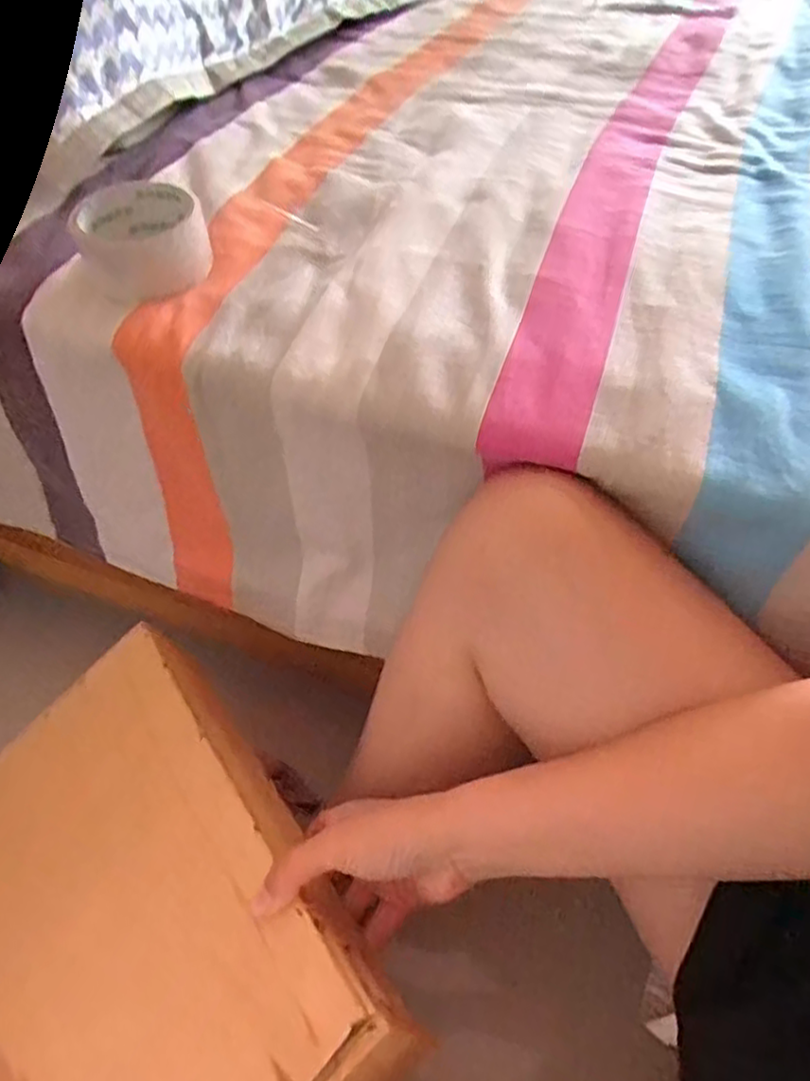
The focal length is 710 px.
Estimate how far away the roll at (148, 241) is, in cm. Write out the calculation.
Edges: (73, 239), (209, 239)
Real size ≈ 9.7 cm
Size in the image = 209 − 73 = 136 px
Depth = focal length × real size / size in the image = 710 × 9.7 / 136 = 50.6 cm
